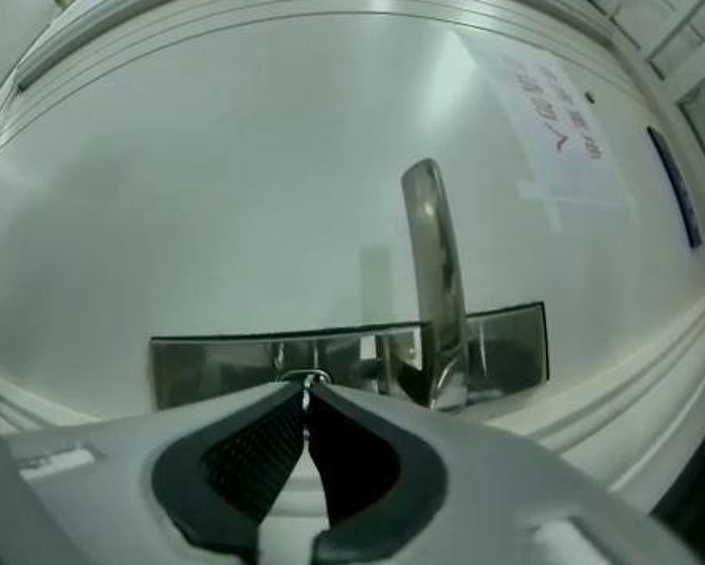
i need the depth for pixel column 373, row 310
[A] 300 millimeters
[B] 106 millimeters
[C] 178 millimeters
Answer: [C] 178 millimeters
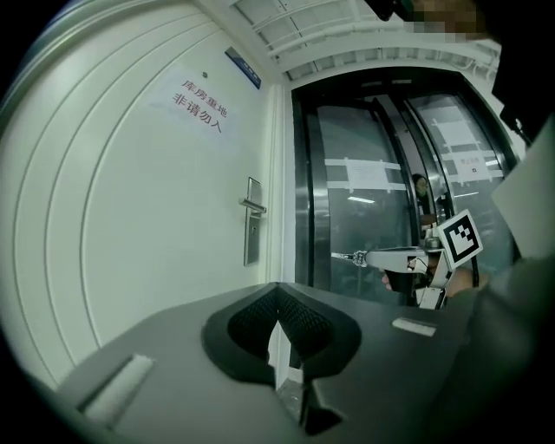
i need the depth for pixel column 168, row 226
[A] 235 millimeters
[B] 155 millimeters
[C] 356 millimeters
Answer: [A] 235 millimeters
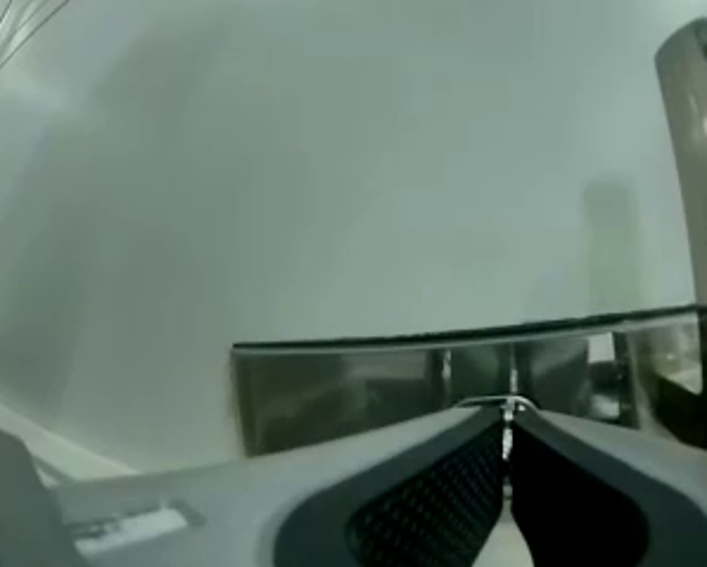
i need the depth for the steel lock plate at column 342, row 392
[A] 36 millimeters
[B] 16 millimeters
[C] 168 millimeters
[D] 77 millimeters
Answer: [C] 168 millimeters
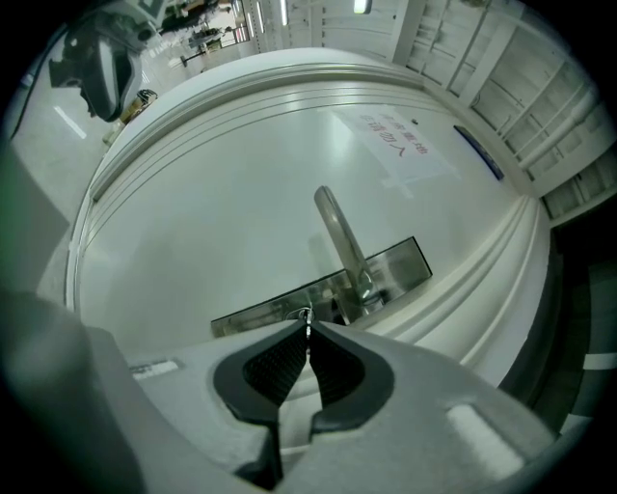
i need the depth for pixel column 254, row 208
[A] 485 millimeters
[B] 228 millimeters
Answer: [B] 228 millimeters
